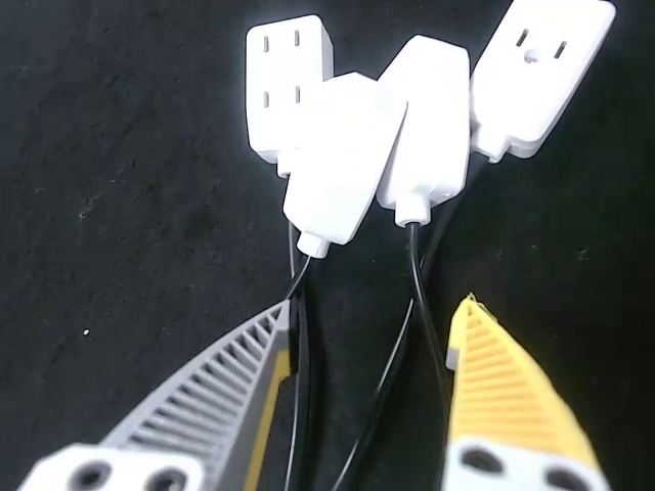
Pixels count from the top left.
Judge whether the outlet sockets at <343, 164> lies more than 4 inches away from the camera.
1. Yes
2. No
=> 1.
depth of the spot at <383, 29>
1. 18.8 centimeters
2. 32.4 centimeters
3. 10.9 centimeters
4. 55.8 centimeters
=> 1.
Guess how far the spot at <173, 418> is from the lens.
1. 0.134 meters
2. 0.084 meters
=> 2.
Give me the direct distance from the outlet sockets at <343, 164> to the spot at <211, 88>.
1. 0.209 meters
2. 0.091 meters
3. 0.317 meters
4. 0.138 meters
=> 2.
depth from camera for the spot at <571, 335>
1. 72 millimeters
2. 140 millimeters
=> 2.
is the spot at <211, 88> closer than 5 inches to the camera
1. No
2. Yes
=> 1.
